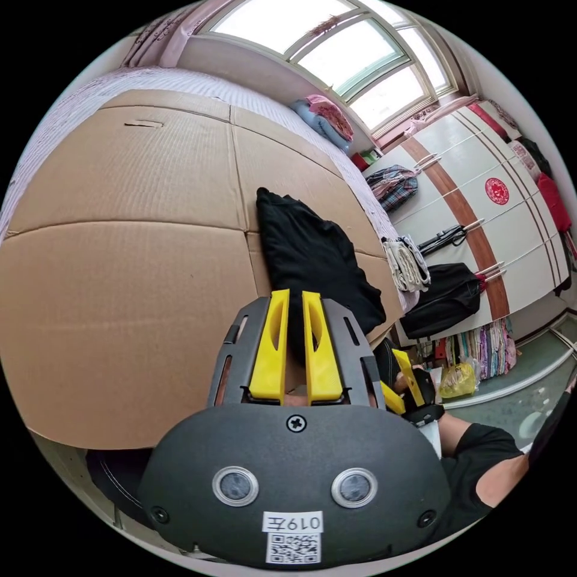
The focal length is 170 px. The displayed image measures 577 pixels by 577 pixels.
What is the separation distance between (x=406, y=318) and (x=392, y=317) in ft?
6.132

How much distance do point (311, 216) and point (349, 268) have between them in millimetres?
205

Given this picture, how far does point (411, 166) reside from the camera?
6.484 feet

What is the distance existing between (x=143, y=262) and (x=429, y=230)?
3.199 metres

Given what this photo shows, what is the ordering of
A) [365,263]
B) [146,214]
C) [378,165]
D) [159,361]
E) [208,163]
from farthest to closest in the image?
[378,165], [365,263], [208,163], [146,214], [159,361]

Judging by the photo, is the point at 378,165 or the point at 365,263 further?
the point at 378,165

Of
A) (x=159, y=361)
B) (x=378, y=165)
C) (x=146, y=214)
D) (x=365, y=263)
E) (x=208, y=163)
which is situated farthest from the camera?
(x=378, y=165)

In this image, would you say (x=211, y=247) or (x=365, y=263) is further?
(x=365, y=263)

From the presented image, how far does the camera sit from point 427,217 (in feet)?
6.657

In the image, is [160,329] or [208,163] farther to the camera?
[208,163]

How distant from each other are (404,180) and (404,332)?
2.516 metres

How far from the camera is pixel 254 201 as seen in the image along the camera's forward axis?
424 mm

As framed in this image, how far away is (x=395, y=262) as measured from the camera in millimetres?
1097

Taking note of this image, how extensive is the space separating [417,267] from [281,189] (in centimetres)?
108.0

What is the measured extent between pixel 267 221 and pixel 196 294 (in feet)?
0.795

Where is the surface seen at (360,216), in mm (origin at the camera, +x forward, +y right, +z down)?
(982, 460, -498)

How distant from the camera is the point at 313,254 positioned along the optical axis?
18.06 inches

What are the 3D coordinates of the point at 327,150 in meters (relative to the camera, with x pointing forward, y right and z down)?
(1.443, 0.413, -1.555)

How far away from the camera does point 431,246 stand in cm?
202.3

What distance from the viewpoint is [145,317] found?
195 mm

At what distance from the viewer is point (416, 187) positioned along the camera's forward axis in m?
1.983

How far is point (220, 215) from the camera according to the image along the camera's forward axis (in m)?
0.341

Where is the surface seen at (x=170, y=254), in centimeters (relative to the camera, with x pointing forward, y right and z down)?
(24.7, -20.8, -6.6)
